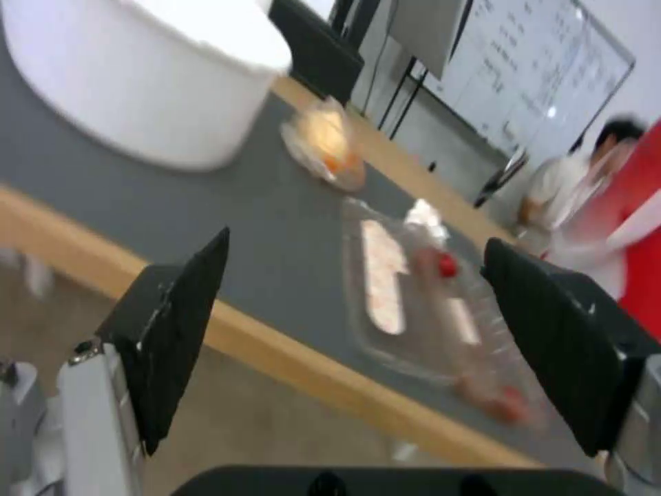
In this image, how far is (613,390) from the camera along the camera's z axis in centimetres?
7.1

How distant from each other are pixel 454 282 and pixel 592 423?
382 mm

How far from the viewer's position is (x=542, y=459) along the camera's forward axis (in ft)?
1.050

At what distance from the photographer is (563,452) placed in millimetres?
349

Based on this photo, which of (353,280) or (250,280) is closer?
(250,280)

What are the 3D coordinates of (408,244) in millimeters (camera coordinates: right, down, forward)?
(102, -6, 436)

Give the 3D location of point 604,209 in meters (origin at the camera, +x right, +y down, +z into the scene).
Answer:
(0.367, -0.041, 0.440)

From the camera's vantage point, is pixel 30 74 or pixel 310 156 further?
pixel 310 156

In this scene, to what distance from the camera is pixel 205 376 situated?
3.485ft

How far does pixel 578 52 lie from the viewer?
2.631 m

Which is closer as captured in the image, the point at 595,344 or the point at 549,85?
the point at 595,344

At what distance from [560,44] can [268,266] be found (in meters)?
3.238

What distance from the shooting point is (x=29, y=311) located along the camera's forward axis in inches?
35.23

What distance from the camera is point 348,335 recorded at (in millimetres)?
274

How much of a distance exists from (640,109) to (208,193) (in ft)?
12.286

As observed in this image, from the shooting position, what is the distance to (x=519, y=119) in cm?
289.5

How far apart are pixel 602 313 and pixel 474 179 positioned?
3.563 metres
